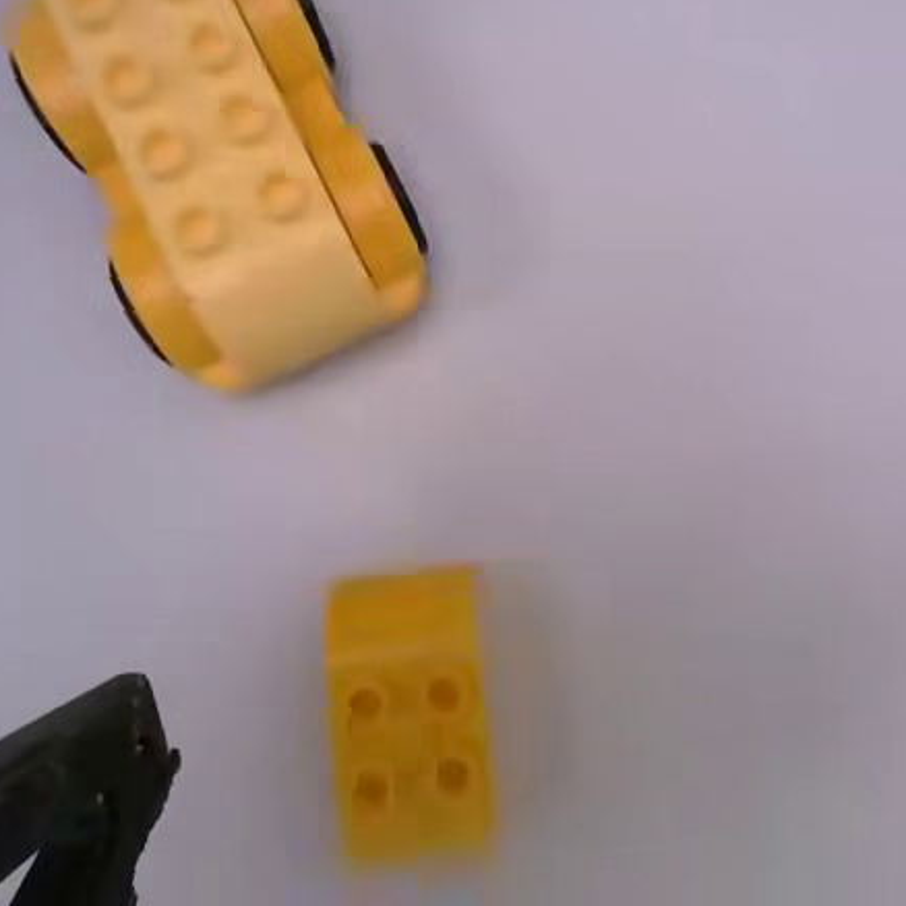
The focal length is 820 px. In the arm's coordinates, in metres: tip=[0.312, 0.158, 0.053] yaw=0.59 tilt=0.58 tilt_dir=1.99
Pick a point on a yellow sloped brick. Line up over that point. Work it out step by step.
Yellow sloped brick: pixel (410, 720)
Where the gripper would land: (517, 620)
Error right in the image ≈ -0.023 m
Error up in the image ≈ -0.016 m
Image right, in the arm's axes = (cos(yaw), sin(yaw)) = (cos(0.59), sin(0.59)) = (0.831, 0.556)
Image up, in the arm's axes = (-sin(yaw), cos(yaw)) = (-0.556, 0.831)
Move = error right × image right + error up × image up = -0.023 × (0.831, 0.556) + (-0.016) × (-0.556, 0.831) = (-0.010, -0.026) m
New position = tip + move = (0.312, 0.158) + (-0.010, -0.026) = (0.302, 0.132) m
Distance to move = √((-0.010)² + (-0.026)²) = 0.028 m
Lined up before the move (within 0.02 m)? 0.028 ≥ 0.02, so no
